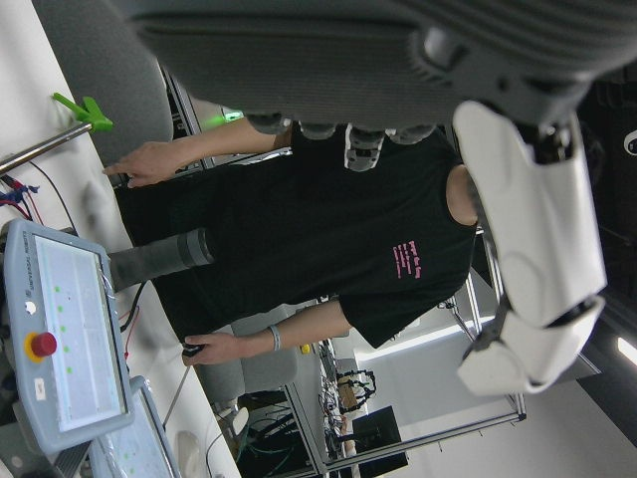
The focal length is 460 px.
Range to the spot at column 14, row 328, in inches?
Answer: 21.1 in
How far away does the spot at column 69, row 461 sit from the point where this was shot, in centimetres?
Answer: 61.7 cm
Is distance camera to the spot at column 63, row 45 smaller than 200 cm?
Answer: Yes
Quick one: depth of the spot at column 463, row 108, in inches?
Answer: 4.5 in
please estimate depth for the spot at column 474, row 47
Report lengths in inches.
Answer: 3.2 in
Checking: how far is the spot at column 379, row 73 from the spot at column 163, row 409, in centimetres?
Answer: 106.8 cm
